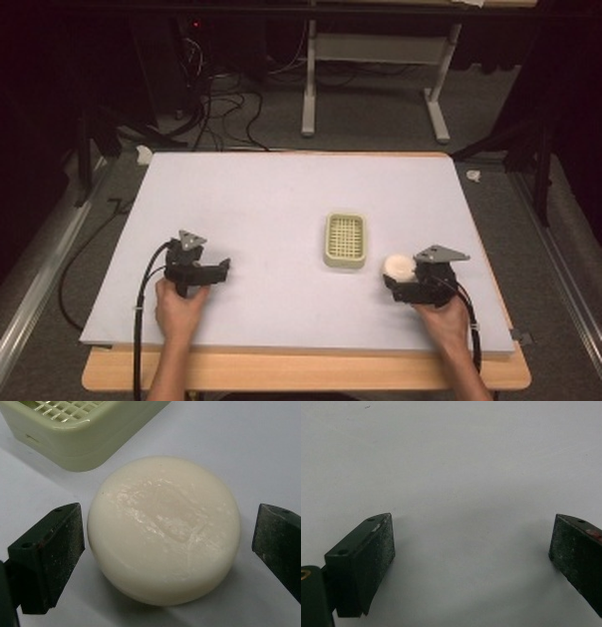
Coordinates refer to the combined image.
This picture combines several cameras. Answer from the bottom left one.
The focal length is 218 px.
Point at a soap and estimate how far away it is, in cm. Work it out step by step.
Pixel: (164, 530)
Opposite edges: (94, 499), (232, 562)
Apparent size = sqrt((232 - 94)^2 + (562 - 499)^2) = 152 px
Real size ≈ 6.1 cm
Distance = focal length * real size / apparent size = 218 * 6.1 / 152 = 8.7 cm
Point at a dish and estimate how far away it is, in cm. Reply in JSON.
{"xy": [84, 422], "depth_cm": 12.1}
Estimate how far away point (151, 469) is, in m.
0.098
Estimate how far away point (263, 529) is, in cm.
8.8
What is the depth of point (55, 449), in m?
0.133
